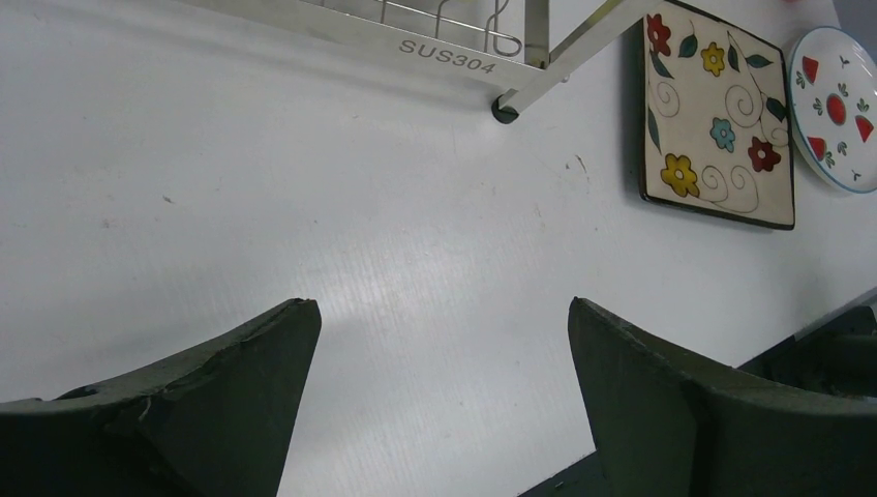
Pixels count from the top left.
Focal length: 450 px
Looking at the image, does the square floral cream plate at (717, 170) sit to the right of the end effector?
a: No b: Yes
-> b
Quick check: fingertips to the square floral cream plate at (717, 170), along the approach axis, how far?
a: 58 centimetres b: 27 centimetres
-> b
